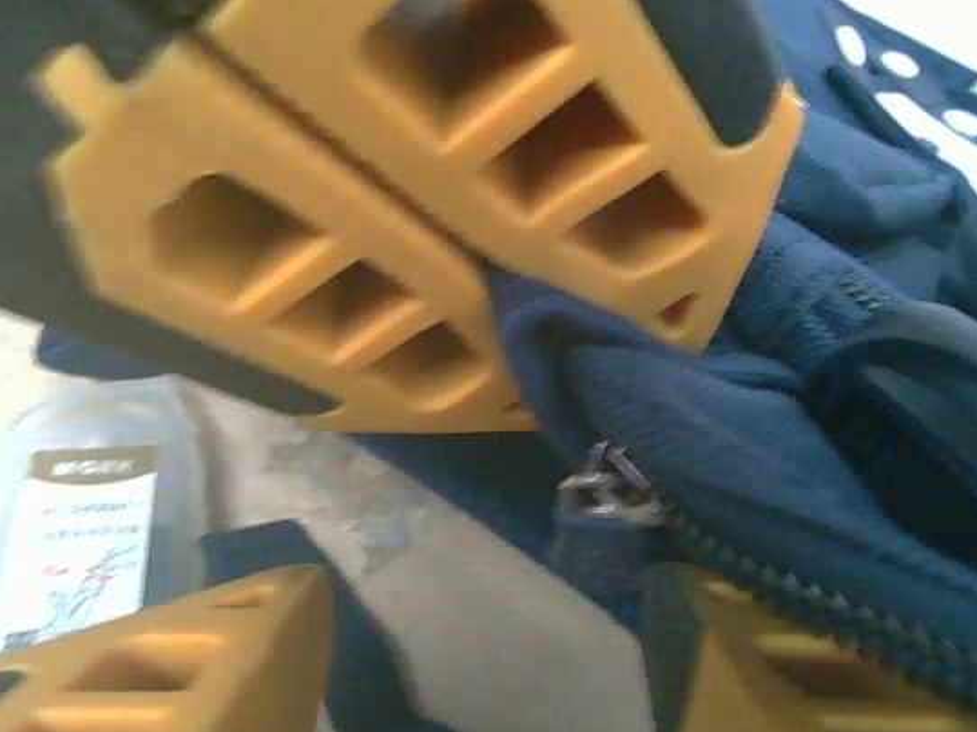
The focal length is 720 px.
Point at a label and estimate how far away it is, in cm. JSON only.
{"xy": [82, 520], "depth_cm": 14.2}
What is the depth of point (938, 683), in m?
0.056
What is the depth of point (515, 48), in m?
0.046
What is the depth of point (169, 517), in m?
0.150
